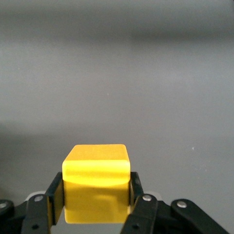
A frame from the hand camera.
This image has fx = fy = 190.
[request] How far away does point column 106, row 120 sit from the point where this was shot, in inches? Digits only.
[reply] 23.1
[request] Who is nearer to the camera, the block located at column 96, row 183 or point column 22, row 126?
[reply] block located at column 96, row 183
[request] Depth estimate for point column 139, row 56, please. Use inches. Digits only.
[reply] 21.5
[request] Are the camera and point column 34, row 79 less than 50 inches apart? Return a boolean.
[reply] True
[request] How far are the block located at column 96, row 183 and point column 106, row 120 from each other, in inches? Digits only.
[reply] 17.7
